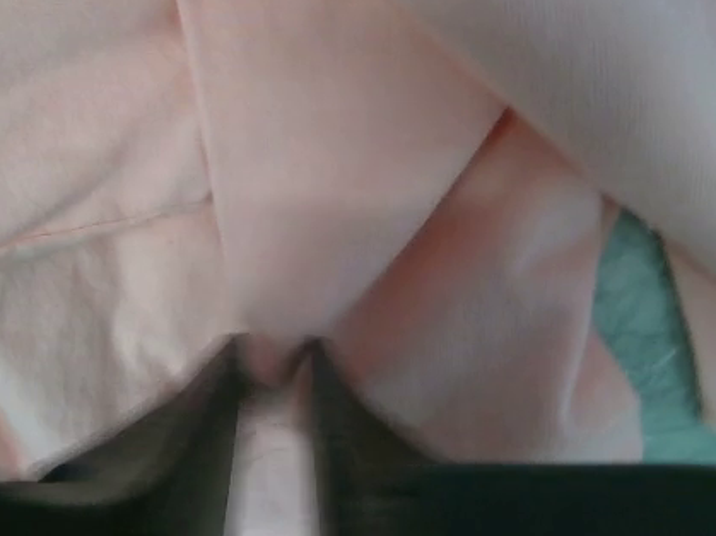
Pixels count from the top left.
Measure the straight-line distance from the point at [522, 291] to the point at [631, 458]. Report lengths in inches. 2.7 inches
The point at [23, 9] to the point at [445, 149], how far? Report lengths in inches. 3.3 inches
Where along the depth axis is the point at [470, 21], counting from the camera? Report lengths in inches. 4.6 inches
